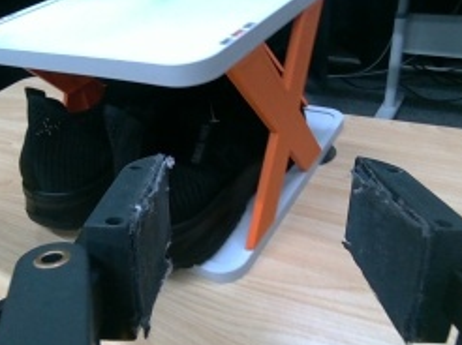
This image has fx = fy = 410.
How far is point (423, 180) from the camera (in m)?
0.370
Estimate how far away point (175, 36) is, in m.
0.249
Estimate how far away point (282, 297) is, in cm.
29.0
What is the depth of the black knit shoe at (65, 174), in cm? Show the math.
Physical size ≈ 9.6 cm
Endpoints: (60, 227), (72, 113)
Size in pixels = √((72 − 60)² + (227 − 113)²) = 115 px
Depth = focal length × physical size / size in pixels = 410 × 9.6 / 115 = 34.2 cm
